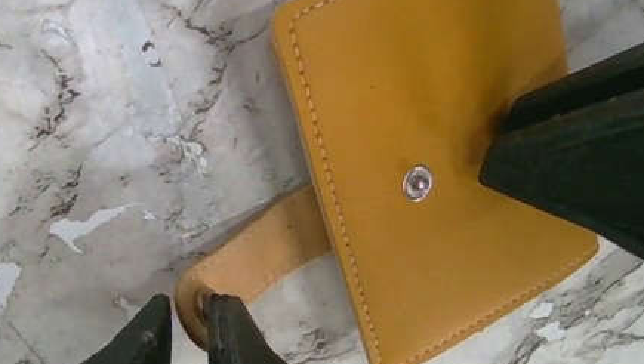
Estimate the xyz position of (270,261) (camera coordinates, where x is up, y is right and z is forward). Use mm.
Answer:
(-21, -14, 168)

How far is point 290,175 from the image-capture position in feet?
0.545

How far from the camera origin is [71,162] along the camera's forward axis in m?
0.140

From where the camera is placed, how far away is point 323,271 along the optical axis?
180 mm

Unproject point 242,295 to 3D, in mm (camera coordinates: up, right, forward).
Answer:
(-30, -21, 167)

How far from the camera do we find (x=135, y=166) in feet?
0.482

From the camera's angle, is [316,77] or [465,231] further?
[465,231]

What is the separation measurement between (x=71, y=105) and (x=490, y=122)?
0.101 meters

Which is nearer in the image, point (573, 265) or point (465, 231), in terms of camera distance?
point (465, 231)

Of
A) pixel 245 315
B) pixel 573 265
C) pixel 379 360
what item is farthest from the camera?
pixel 573 265

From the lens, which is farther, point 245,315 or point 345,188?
point 345,188

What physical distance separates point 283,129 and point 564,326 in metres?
0.131

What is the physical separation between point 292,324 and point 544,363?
102 mm

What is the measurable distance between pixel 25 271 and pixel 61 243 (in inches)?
0.42

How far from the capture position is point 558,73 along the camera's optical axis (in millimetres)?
177

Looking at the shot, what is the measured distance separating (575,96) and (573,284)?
93 millimetres

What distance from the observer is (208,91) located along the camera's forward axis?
0.150 meters

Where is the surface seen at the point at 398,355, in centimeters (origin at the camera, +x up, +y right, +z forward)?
(-4.7, 2.0, 17.3)

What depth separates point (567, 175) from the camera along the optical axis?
0.149m

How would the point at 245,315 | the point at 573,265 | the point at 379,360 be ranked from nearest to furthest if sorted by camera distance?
the point at 245,315
the point at 379,360
the point at 573,265

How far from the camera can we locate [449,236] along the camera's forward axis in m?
0.171

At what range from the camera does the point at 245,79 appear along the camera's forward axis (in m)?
0.153
